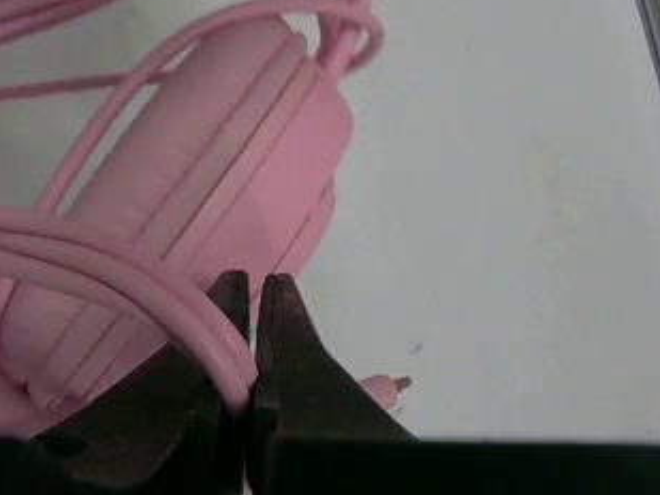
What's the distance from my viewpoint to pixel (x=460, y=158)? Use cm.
50.0 centimeters
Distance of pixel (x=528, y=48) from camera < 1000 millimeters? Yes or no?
yes
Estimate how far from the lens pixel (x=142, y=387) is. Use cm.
9.2 centimeters
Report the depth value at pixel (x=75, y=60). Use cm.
34.2 centimeters
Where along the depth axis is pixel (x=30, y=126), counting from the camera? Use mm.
334 millimeters
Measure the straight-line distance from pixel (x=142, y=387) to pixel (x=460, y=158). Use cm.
42.5 centimeters
